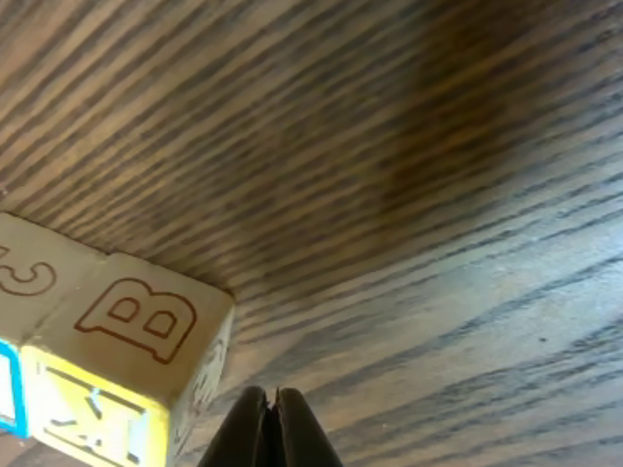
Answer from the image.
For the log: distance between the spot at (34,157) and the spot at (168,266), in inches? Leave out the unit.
1.4
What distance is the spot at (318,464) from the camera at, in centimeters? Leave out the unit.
6.6
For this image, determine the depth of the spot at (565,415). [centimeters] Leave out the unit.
10.8
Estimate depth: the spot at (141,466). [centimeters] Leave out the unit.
10.2
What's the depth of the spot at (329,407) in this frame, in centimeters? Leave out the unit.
12.5
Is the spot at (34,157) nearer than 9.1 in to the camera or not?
Yes
